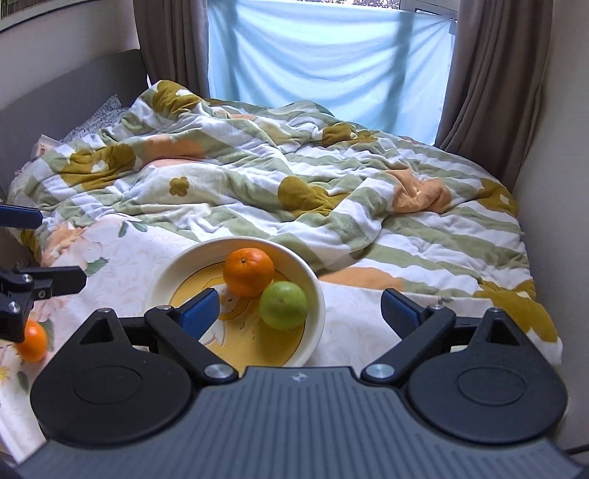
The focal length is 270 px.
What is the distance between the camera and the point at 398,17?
93.1cm

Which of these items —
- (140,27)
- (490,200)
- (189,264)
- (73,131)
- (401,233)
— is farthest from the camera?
(140,27)

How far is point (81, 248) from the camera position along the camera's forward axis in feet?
1.133

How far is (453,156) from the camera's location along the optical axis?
1.007 metres

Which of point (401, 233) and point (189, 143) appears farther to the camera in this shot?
point (189, 143)

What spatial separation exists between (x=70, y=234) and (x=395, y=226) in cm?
94.6

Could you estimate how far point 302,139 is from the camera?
0.989m

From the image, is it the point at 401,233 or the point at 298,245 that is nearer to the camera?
the point at 298,245

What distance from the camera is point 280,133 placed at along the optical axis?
0.961m

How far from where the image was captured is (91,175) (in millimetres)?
777

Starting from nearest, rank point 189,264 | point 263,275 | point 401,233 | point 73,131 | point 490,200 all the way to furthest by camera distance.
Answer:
point 263,275 → point 189,264 → point 401,233 → point 490,200 → point 73,131

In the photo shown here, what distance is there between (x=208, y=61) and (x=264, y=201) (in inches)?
43.16

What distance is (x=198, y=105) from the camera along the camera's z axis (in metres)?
0.919

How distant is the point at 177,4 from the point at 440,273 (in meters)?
1.594

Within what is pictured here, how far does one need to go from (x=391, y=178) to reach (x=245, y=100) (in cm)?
108.2

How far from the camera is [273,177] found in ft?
2.405

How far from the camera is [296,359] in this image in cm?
23.3

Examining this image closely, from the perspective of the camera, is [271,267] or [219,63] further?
[219,63]

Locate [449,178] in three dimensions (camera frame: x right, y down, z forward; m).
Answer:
(0.512, -0.161, 0.819)

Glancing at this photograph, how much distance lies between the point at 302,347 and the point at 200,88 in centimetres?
148.2

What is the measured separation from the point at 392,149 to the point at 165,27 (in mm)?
1306

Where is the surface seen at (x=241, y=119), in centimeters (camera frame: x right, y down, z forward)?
(-20.0, -38.0, 90.9)

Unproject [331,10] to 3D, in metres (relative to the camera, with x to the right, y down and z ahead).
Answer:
(0.160, -1.036, 1.010)
